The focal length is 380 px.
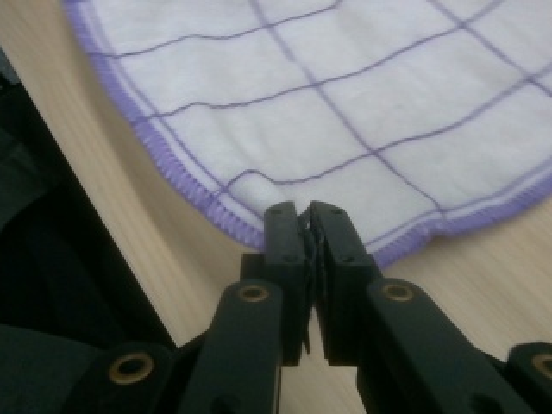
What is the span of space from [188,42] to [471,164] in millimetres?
147

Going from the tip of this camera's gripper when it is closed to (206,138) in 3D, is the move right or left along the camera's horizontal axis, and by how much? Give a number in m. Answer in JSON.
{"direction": "left", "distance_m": 0.034}

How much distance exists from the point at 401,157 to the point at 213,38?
0.365 feet

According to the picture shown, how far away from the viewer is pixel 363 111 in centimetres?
17.8

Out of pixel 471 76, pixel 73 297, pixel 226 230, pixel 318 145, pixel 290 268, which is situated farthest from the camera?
pixel 73 297

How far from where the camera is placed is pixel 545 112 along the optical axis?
0.18 metres

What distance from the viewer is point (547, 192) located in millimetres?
160

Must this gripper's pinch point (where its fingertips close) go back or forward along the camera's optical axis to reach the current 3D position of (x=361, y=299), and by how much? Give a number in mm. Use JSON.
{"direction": "back", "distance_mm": 43}

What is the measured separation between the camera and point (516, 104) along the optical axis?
18.4 centimetres

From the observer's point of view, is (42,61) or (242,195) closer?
(242,195)

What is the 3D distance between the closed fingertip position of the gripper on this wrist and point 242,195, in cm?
3.3

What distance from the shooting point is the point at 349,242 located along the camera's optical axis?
0.08 meters

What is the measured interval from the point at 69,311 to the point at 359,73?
22.5 centimetres

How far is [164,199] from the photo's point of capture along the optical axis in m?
0.15

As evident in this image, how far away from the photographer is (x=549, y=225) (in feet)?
0.50

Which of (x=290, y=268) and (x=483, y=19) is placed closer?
(x=290, y=268)

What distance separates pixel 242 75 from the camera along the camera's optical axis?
182 mm

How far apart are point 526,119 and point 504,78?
2.6 cm

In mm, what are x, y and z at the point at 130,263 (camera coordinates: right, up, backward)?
(-56, -22, -142)

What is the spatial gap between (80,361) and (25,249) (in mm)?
88

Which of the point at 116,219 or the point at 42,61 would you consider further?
the point at 42,61

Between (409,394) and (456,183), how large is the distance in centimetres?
13.2

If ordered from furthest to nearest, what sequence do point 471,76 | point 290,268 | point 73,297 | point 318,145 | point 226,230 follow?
1. point 73,297
2. point 471,76
3. point 318,145
4. point 226,230
5. point 290,268

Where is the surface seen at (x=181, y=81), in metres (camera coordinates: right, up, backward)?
(-0.044, 0.058, -0.172)

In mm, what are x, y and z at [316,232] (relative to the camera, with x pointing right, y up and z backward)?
(10, -6, -93)

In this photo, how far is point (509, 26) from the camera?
204mm

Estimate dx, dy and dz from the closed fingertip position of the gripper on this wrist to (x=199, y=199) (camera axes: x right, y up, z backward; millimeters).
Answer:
(-35, 9, -27)
